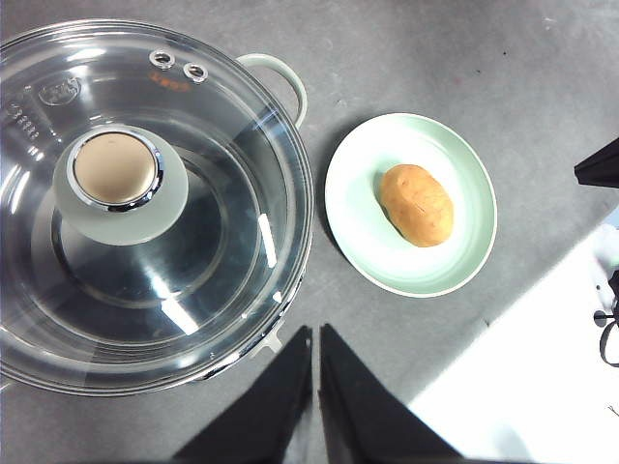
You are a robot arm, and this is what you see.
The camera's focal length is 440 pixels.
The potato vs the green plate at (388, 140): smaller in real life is the potato.
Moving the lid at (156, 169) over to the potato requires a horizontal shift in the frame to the right.
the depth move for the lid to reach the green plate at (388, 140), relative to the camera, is farther
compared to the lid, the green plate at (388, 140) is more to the right in this shot.
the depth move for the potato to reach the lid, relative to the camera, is closer
